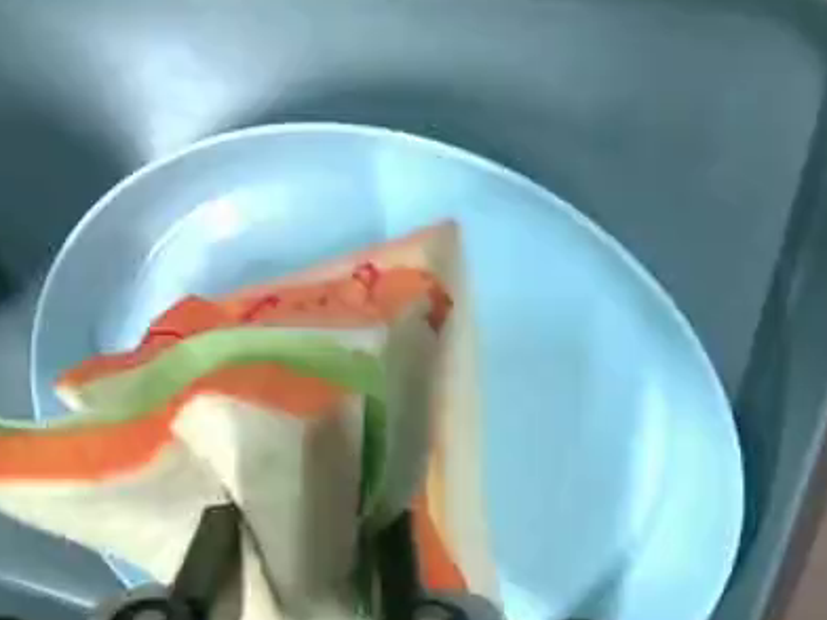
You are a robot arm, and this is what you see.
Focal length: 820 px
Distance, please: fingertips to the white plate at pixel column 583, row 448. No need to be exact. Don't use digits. seventy-seven millimetres
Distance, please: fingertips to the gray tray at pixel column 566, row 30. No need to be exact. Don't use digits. one hundred fifteen millimetres
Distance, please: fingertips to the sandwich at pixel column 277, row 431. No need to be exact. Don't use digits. thirty-seven millimetres
